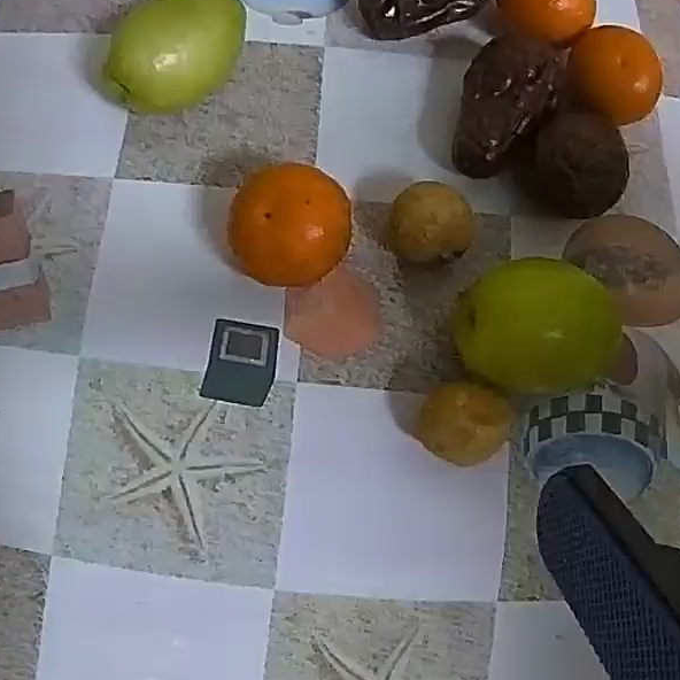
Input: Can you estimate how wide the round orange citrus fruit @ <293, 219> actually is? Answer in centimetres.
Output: ~3.4 centimetres
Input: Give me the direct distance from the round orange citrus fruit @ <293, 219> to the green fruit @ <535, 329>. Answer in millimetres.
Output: ~73 millimetres
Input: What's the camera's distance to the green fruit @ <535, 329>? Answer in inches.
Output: ~6.9 inches
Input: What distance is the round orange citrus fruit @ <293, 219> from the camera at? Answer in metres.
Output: ~0.195 metres
